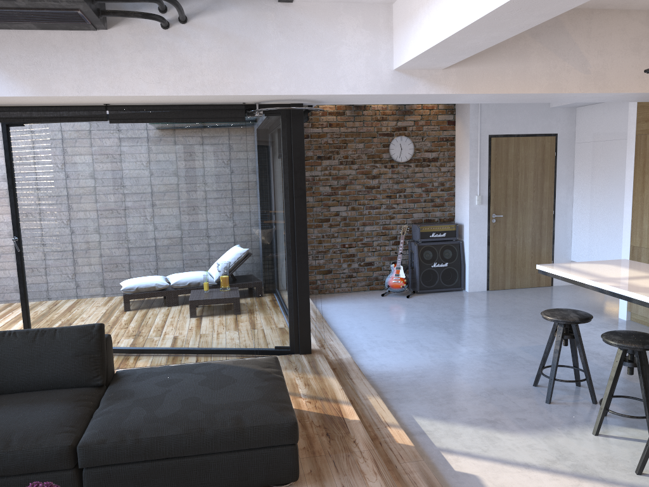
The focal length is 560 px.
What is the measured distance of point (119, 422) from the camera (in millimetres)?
2689

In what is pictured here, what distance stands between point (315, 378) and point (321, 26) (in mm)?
2510

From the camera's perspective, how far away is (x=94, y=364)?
3.17 m

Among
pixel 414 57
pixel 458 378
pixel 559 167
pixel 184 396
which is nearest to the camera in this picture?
pixel 184 396

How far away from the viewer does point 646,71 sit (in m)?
3.81

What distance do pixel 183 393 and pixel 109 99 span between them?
2.16 m

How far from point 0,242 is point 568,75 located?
664 centimetres

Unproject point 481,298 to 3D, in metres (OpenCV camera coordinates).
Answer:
(2.07, 0.61, 7.38)

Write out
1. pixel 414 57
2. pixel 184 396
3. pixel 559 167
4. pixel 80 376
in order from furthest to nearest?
1. pixel 559 167
2. pixel 414 57
3. pixel 80 376
4. pixel 184 396

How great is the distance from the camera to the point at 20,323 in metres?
6.16

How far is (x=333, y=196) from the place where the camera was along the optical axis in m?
7.72

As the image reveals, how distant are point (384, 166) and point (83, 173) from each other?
421cm

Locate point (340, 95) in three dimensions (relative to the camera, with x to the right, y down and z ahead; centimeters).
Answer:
(11, -112, 402)

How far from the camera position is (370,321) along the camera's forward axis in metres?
6.41

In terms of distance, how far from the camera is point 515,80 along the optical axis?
4.19 metres

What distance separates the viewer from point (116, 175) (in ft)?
15.5

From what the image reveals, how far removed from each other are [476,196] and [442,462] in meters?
4.91

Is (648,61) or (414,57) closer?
(414,57)

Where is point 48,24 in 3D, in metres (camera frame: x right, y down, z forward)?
(-1.69, -1.40, 3.45)

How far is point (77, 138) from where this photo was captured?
4709 millimetres

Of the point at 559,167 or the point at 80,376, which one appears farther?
the point at 559,167

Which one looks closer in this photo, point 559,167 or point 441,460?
point 441,460

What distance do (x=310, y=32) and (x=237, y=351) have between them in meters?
2.62
